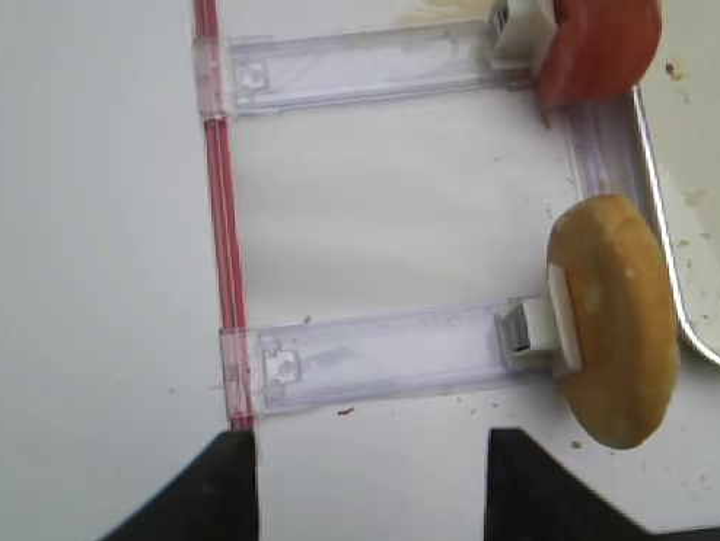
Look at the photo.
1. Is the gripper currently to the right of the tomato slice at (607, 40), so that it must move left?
No
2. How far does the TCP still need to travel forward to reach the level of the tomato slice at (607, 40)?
Still 0.201 metres.
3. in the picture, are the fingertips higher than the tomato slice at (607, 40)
No.
